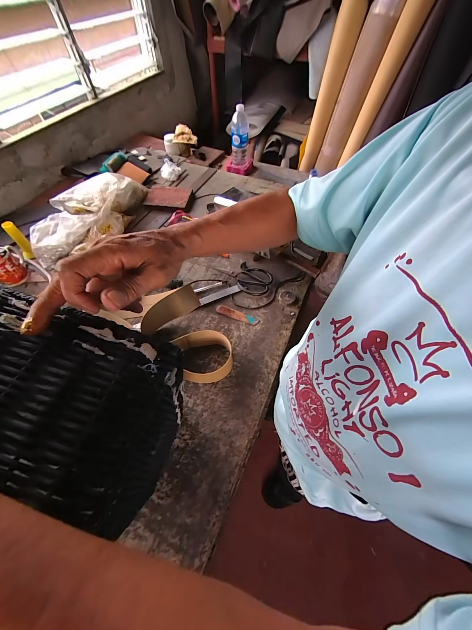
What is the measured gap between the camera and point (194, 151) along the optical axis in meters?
1.303

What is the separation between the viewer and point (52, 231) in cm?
89.4

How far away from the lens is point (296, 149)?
6.091 feet

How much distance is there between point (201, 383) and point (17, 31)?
1.534 m

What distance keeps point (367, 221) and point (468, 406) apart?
0.713 ft

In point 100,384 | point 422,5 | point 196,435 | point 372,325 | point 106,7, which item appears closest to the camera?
point 100,384

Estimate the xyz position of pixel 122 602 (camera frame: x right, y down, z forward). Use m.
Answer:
(-0.051, 0.130, 0.107)

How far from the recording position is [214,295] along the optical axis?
0.748 m

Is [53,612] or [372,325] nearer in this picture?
[53,612]

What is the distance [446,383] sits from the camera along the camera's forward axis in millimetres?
178

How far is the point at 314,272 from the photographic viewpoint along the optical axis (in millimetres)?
762

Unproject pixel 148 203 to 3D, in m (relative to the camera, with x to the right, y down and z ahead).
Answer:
(-0.378, -0.481, 1.025)

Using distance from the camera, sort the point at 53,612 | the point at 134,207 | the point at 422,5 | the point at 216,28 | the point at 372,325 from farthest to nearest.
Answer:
the point at 216,28 > the point at 422,5 > the point at 134,207 > the point at 372,325 > the point at 53,612

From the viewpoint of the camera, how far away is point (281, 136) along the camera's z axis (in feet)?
6.122

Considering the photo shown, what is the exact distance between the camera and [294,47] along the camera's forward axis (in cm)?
142.3

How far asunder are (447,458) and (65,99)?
175.8 centimetres

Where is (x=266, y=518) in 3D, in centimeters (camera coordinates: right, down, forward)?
(13.6, 90.1, 105.5)

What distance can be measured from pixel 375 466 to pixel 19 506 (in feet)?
0.922

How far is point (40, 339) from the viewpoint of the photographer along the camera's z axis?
0.189 meters

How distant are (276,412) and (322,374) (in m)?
0.281

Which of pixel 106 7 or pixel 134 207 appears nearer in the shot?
pixel 134 207

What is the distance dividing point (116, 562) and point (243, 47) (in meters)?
2.309
